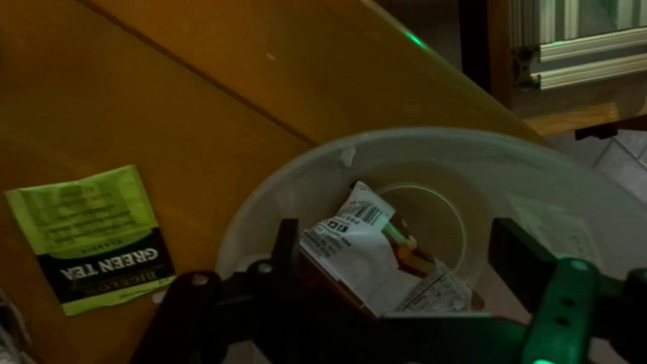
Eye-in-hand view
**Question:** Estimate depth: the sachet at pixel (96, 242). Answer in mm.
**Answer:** 208 mm or so.

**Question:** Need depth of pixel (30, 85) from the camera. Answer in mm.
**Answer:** It's about 186 mm away.

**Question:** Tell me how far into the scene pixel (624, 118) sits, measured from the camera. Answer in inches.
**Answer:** It's roughly 14.8 in from the lens.

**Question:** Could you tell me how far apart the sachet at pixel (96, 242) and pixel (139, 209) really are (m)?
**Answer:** ~0.030 m

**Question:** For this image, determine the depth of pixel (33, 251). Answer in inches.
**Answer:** 8.0 in from the camera.

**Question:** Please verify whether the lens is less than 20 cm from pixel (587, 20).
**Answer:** nope

